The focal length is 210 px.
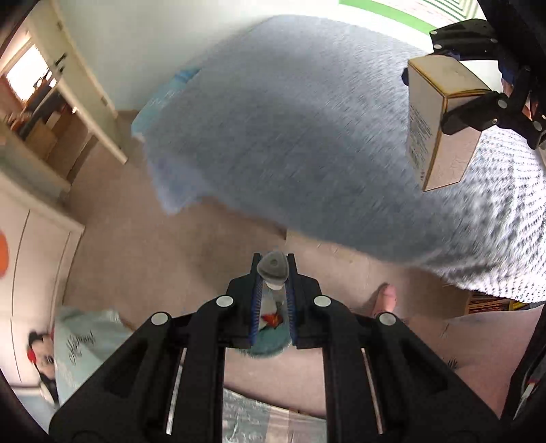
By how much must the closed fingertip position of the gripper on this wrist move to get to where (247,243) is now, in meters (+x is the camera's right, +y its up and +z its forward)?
(-0.123, -0.105, 0.823)

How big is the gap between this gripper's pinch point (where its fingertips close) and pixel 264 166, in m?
0.137

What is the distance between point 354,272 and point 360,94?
0.796 meters

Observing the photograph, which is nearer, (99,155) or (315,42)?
(315,42)

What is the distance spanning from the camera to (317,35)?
373mm

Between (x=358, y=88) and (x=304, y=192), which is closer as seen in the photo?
(x=304, y=192)

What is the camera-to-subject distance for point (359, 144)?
23.5 cm

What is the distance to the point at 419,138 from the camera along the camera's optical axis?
0.127 m

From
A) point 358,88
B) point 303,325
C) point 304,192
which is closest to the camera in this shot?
point 303,325

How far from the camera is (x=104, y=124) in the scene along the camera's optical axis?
1.020 metres

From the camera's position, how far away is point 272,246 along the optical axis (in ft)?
3.096

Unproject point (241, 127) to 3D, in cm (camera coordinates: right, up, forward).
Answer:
(-4.3, 11.1, 25.3)

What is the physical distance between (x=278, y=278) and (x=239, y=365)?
3.039 feet

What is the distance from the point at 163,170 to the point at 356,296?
0.890 m

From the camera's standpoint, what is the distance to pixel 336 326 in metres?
0.061

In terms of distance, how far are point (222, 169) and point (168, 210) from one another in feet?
0.683

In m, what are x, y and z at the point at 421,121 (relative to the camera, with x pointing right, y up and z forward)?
(0.105, 0.066, 0.113)

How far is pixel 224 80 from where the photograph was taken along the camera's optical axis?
0.983ft

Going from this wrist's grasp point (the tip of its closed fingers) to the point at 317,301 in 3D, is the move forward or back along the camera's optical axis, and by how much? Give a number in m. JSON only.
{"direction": "back", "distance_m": 0.055}

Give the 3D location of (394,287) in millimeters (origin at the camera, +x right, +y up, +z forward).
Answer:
(574, -353, 844)

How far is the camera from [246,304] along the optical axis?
7.7 cm

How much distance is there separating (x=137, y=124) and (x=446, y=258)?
1126 millimetres

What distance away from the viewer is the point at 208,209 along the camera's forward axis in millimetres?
1027

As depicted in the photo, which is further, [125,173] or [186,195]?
[125,173]

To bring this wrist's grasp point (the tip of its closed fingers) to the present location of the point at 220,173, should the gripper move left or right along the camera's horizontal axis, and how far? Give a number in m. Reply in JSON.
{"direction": "left", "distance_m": 0.067}

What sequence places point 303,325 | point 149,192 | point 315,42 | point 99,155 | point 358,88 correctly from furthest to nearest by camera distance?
point 99,155 > point 149,192 > point 315,42 > point 358,88 > point 303,325

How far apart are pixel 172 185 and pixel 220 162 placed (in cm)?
14.7
